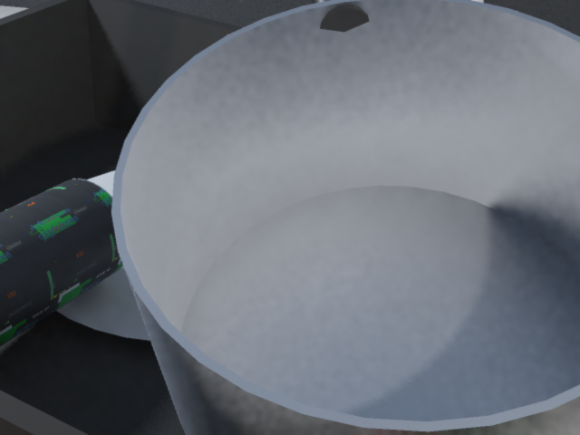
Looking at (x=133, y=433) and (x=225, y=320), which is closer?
(x=225, y=320)

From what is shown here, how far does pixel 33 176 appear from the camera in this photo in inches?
27.96

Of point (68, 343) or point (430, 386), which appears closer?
point (430, 386)

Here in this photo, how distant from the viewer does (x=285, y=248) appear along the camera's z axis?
0.43 meters

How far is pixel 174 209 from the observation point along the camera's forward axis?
374 mm

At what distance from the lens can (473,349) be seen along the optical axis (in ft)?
1.27

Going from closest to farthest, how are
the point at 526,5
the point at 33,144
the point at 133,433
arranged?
the point at 133,433
the point at 33,144
the point at 526,5

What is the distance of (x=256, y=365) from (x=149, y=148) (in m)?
0.11

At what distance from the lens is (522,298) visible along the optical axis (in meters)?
0.40

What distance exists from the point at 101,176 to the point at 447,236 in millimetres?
342

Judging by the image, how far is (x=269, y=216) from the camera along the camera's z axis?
1.454ft

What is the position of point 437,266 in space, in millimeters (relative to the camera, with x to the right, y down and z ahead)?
(69, 23, 417)

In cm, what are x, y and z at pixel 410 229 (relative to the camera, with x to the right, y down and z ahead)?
(5.9, 0.6, 43.3)

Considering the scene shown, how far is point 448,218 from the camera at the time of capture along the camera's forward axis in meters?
0.44

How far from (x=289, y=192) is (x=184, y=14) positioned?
0.31 metres

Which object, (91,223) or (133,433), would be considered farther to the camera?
(91,223)

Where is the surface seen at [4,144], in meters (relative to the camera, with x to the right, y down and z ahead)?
(-0.226, -0.058, 0.707)

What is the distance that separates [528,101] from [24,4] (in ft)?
2.66

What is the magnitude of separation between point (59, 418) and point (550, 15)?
0.72 m

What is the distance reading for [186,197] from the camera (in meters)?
0.38

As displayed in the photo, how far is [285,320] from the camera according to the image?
0.40m

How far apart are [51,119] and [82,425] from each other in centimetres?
33.8

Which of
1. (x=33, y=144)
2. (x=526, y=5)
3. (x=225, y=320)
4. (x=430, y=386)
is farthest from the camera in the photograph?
(x=526, y=5)
